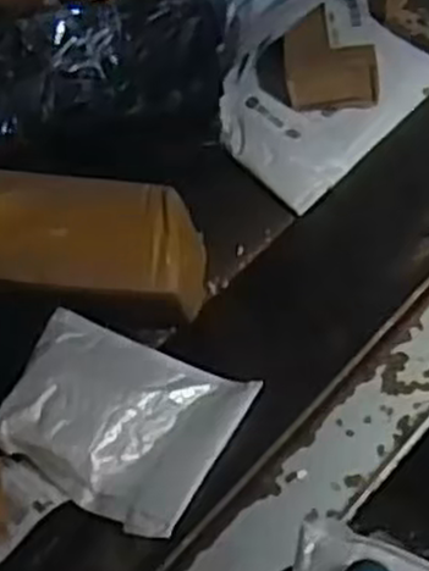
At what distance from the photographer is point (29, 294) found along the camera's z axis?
2.363 feet

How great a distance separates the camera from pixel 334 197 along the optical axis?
0.801 m

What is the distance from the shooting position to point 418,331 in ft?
2.022

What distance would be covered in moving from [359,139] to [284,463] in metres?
0.364

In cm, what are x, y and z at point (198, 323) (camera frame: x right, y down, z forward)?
(-1.2, 3.1, 76.4)

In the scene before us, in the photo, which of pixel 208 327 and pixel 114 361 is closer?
pixel 114 361

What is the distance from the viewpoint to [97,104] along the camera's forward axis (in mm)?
671

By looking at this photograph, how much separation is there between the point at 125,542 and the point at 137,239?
0.703ft

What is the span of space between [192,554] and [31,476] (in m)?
0.141

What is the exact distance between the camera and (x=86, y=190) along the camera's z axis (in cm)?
69.4

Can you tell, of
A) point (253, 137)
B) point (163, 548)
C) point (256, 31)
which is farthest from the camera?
point (253, 137)

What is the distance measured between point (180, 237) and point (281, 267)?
0.410 feet

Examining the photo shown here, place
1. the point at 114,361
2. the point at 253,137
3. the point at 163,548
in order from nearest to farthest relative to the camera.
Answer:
the point at 163,548
the point at 114,361
the point at 253,137

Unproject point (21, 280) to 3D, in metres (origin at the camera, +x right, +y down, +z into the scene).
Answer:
(-0.139, -0.005, 0.684)

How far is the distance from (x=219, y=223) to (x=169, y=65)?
17.1 centimetres

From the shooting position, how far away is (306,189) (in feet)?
2.649

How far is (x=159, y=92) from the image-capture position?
0.673m

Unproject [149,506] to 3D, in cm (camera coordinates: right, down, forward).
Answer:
(-4.0, 13.8, 59.2)

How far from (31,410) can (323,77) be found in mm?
397

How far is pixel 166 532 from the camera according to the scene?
22.61 inches

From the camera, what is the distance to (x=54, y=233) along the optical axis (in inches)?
27.11

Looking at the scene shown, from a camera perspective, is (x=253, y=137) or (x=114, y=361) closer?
(x=114, y=361)

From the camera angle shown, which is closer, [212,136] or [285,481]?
[285,481]
